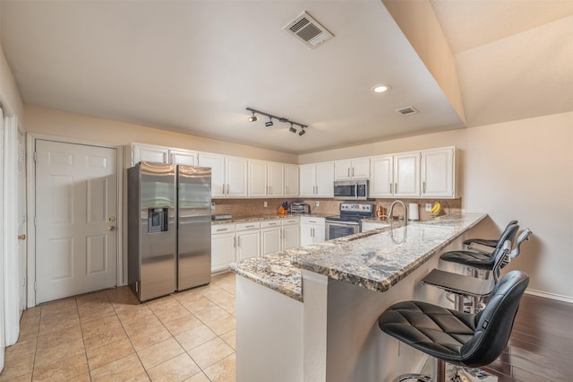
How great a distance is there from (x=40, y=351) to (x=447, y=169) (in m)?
5.15

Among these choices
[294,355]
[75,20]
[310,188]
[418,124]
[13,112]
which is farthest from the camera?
[310,188]

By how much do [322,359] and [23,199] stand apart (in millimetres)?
3769

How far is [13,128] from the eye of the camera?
87.0 inches

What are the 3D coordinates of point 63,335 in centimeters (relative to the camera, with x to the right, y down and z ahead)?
(-213, 138, 230)

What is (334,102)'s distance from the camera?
2.84m

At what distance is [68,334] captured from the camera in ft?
7.65

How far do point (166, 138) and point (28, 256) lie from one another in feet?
7.49

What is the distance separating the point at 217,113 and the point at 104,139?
1707 millimetres

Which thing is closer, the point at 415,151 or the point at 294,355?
the point at 294,355

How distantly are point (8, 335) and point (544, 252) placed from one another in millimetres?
5986

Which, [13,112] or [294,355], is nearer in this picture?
[294,355]

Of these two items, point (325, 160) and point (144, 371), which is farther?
point (325, 160)

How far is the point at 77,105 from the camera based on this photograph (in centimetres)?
292

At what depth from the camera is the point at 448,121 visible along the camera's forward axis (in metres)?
3.49

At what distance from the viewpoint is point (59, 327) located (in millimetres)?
2438

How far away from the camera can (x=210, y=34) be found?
163 cm

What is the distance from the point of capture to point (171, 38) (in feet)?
5.52

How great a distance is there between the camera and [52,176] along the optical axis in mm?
3066

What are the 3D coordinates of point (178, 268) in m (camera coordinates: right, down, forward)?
(-1.50, 1.08, 3.36)

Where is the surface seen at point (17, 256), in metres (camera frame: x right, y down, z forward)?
(-2.53, 0.62, 2.26)

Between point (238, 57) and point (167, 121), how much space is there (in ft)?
6.89

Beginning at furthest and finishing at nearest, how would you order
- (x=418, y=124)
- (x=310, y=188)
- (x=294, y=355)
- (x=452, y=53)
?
(x=310, y=188), (x=418, y=124), (x=452, y=53), (x=294, y=355)
